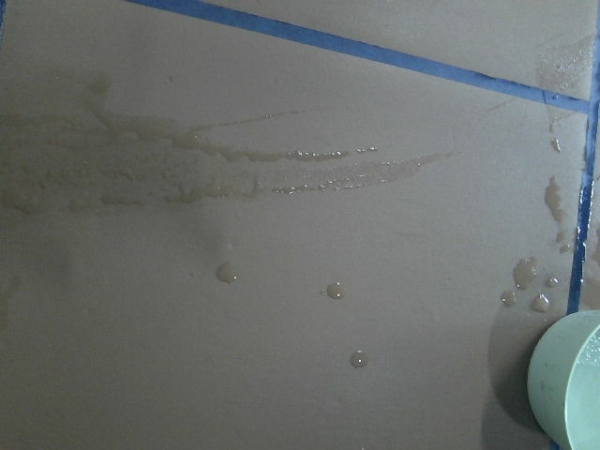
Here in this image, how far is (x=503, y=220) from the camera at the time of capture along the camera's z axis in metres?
0.31

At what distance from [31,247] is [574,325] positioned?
33.8 cm

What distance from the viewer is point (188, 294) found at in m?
0.25

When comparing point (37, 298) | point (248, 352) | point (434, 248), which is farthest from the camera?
point (434, 248)

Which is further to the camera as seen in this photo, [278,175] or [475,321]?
[475,321]

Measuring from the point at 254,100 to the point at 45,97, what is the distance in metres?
0.11

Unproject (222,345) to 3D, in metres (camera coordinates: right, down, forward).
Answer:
(-0.046, 0.069, 0.256)

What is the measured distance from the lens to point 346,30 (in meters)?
0.28

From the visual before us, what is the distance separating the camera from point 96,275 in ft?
0.78

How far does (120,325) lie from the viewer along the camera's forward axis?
24.1 centimetres

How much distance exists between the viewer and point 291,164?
26.7 centimetres

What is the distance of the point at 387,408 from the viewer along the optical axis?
0.936 ft

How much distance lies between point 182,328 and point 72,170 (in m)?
0.11

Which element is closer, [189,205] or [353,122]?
[189,205]

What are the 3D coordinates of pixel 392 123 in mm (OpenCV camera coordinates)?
(60, -68, 285)

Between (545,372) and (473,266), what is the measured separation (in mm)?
84

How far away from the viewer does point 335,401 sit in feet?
0.90

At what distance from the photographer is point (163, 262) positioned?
0.811ft

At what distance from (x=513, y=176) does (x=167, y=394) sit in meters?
0.27

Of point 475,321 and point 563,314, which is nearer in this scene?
point 475,321

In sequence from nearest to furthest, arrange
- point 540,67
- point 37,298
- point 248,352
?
point 37,298 < point 248,352 < point 540,67

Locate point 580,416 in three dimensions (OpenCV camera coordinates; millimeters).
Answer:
(204, 137, 314)

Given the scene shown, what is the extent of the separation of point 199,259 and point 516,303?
22.4 cm
